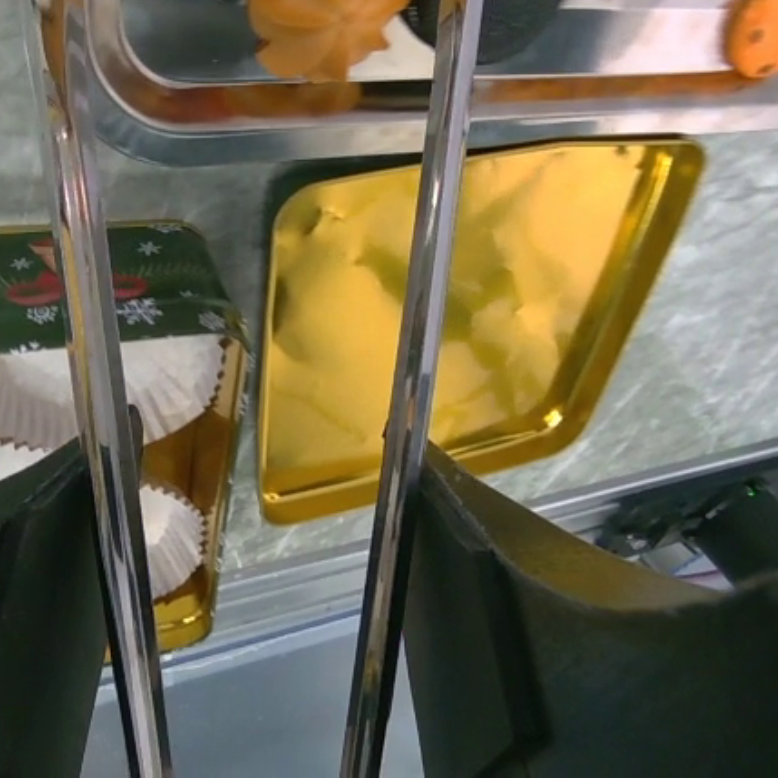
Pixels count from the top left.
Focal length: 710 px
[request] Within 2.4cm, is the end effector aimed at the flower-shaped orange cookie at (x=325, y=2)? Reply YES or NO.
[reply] NO
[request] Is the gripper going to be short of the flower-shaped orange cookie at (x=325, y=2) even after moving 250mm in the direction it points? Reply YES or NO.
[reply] NO
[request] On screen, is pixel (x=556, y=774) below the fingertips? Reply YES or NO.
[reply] YES
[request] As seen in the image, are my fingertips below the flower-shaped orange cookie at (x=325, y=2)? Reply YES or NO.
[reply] YES
